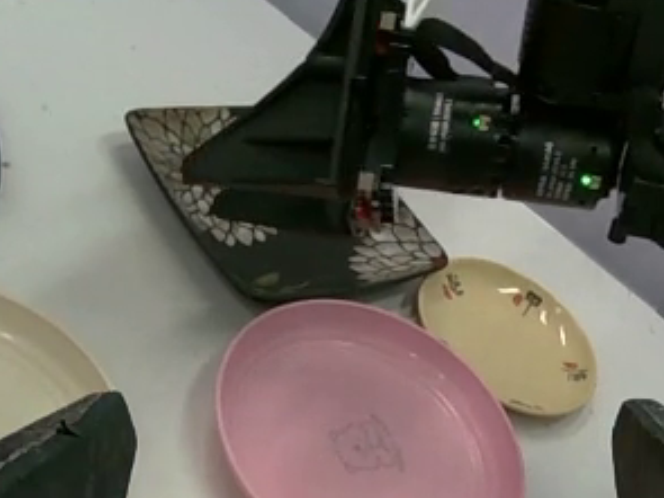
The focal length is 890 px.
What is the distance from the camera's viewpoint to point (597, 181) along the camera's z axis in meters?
0.43

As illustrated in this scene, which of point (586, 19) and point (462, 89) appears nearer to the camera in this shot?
point (586, 19)

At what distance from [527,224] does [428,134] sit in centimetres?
39.6

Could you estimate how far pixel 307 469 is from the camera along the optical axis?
505 mm

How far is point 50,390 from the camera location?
1.567 ft

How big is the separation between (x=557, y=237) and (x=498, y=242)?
0.08m

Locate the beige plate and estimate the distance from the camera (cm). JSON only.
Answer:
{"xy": [507, 332], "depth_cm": 66.8}

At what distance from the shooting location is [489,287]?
2.284ft

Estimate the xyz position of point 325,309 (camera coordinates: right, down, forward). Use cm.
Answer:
(-0.4, 4.0, 58.0)

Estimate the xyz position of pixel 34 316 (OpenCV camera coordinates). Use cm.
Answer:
(-15.8, 3.7, 48.5)

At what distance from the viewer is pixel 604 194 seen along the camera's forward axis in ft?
1.43

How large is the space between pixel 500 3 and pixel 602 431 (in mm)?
417

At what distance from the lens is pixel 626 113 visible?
0.42 m

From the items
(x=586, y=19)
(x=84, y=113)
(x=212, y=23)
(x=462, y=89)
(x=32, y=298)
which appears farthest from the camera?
(x=212, y=23)

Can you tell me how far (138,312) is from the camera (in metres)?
0.55

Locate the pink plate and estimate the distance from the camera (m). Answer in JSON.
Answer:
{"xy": [368, 438], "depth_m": 0.539}

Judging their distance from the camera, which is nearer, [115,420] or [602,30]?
[115,420]

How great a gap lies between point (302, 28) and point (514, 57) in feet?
0.81

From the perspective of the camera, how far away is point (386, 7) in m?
0.47
